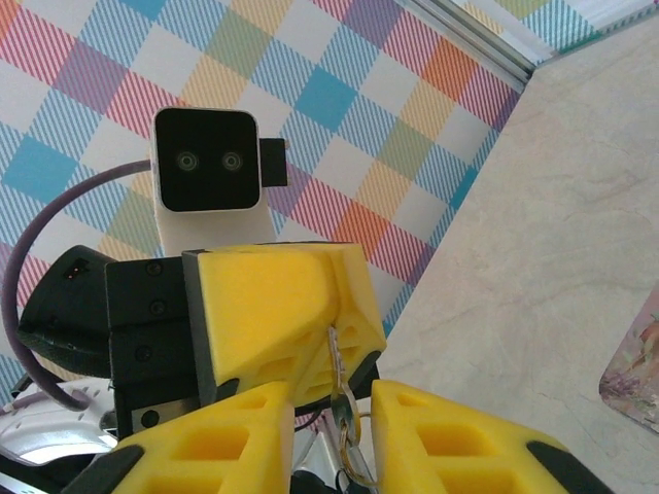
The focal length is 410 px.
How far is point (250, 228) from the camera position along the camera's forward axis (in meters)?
0.180

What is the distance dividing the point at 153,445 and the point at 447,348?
53.2 cm

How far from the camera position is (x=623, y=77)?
0.498m

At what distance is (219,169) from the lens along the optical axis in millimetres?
170

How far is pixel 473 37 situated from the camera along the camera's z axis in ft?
2.442

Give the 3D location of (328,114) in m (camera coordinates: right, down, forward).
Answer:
(0.008, -0.242, 0.730)

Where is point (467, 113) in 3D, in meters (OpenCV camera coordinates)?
(0.278, -0.261, 0.781)

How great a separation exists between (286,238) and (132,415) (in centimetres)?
60.3

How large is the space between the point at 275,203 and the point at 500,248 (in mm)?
384

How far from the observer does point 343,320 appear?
3.60 inches

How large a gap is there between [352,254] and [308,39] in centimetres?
71.2

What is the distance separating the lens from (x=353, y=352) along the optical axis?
4.22 inches

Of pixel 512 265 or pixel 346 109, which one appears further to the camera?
pixel 346 109

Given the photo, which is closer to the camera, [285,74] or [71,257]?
[71,257]

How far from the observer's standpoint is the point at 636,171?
41.2cm

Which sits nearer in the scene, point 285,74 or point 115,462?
point 115,462

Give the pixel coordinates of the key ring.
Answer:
(350,420)

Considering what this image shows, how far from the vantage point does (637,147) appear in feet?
1.396
